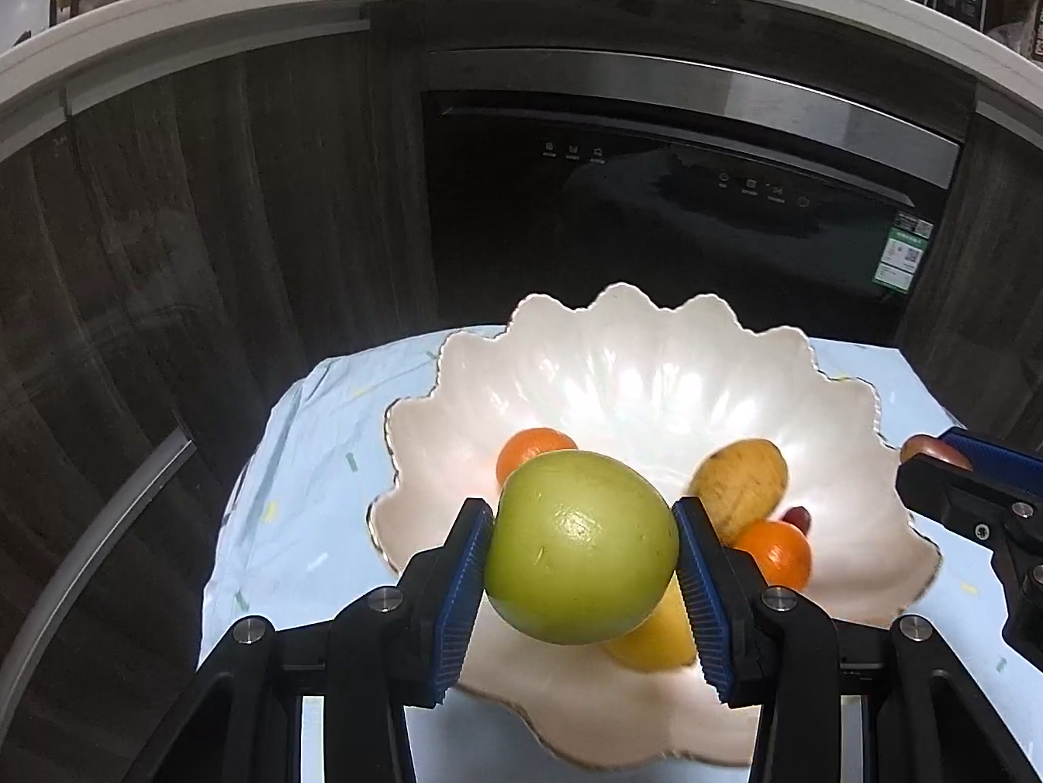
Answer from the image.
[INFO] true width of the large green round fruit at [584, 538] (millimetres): 40
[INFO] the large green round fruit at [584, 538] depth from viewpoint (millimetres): 92
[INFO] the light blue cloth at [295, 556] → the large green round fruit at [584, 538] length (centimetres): 21.4
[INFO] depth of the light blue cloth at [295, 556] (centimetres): 21.9
